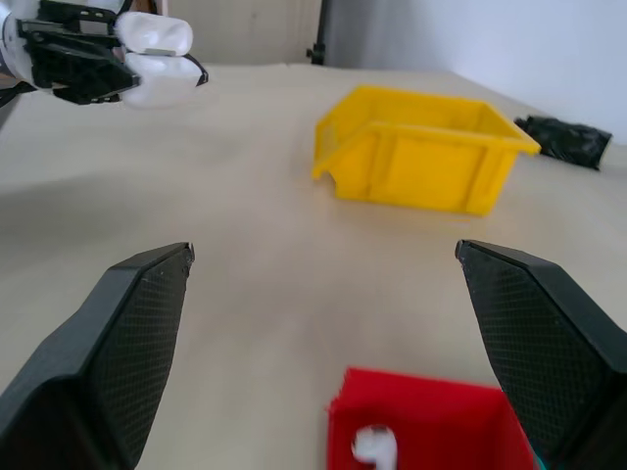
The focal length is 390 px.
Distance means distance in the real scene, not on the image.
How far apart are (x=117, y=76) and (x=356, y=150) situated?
18.3 cm

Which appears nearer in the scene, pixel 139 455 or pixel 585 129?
pixel 139 455

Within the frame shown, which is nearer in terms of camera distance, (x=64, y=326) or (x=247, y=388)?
(x=64, y=326)

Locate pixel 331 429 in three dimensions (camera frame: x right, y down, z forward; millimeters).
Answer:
(11, 90, 176)

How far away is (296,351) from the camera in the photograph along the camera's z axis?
0.214m

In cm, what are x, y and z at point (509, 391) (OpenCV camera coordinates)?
(4.1, 3.2, 7.7)

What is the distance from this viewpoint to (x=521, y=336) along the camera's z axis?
7.4 centimetres

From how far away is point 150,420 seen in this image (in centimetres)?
7.3

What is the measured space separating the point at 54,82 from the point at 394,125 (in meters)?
0.242

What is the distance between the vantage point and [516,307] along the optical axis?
76 millimetres

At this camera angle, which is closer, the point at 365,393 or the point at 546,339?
the point at 546,339

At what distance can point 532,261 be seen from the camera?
7.7 cm

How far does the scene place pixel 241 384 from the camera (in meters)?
0.194

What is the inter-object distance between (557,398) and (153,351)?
0.239 ft

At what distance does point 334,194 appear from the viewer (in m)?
0.364

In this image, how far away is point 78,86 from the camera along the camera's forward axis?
251 millimetres

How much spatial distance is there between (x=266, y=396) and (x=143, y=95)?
211 millimetres

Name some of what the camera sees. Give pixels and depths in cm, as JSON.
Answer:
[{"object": "bin", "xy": [423, 163], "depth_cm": 32.8}]
